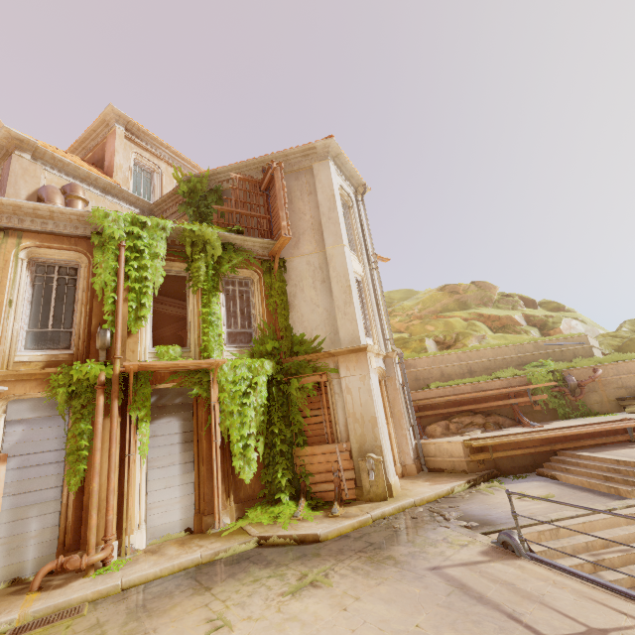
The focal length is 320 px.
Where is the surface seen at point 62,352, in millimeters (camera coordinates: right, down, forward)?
(-6821, 940, 8477)

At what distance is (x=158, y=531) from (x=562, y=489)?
1074cm

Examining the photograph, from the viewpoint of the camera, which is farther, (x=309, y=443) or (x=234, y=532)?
(x=309, y=443)

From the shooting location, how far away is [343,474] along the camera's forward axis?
963 cm

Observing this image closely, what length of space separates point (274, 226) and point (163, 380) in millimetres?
6820

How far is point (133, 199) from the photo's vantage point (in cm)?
1420

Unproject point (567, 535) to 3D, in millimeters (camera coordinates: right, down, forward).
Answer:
(5102, 4453, 6492)

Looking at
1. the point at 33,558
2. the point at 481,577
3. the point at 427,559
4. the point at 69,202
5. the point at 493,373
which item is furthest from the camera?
the point at 493,373

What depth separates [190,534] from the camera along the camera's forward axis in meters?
8.48

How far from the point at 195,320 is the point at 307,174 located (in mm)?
7496

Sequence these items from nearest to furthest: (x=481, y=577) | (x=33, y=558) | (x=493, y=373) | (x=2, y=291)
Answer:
(x=481, y=577)
(x=33, y=558)
(x=2, y=291)
(x=493, y=373)

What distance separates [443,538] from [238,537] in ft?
15.6

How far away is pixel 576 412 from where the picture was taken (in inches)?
506

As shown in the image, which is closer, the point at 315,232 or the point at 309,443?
the point at 309,443

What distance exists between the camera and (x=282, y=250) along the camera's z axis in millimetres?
12359

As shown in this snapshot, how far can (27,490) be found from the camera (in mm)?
7324

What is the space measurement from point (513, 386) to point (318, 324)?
9.11 meters

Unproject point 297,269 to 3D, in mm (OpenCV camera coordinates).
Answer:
(-769, -1820, 12008)

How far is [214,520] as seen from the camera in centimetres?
856

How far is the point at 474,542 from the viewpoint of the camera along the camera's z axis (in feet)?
20.3

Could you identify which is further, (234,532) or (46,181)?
(46,181)

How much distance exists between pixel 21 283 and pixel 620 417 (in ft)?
64.1

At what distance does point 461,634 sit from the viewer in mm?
3873
